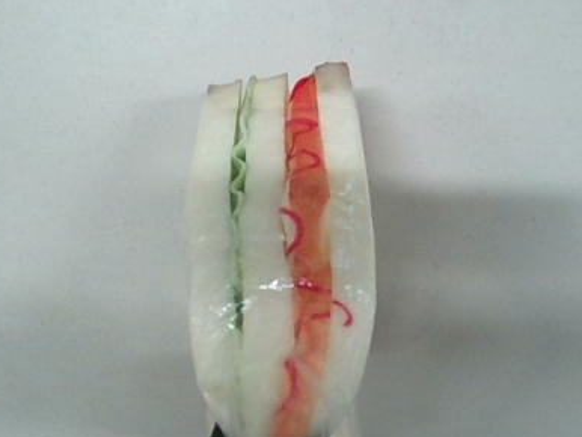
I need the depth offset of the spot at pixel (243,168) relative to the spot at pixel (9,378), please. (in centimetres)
-9.9 cm
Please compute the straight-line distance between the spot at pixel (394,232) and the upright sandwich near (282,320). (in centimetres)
10.8 cm
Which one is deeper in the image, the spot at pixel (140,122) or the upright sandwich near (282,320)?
the spot at pixel (140,122)
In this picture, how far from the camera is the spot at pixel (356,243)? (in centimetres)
14.7 cm
